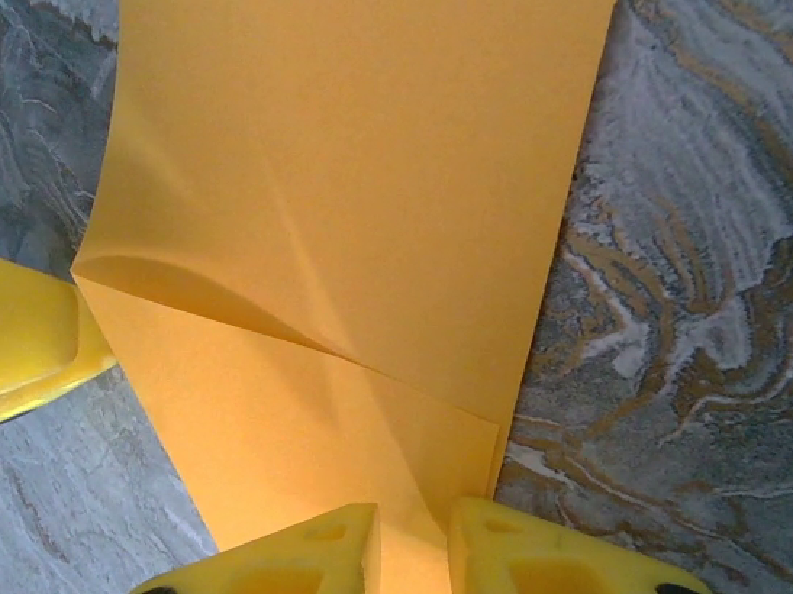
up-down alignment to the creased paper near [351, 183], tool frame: 2 inches up.
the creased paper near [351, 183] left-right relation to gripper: Left.
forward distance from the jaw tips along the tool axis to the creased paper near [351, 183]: 1 inch.
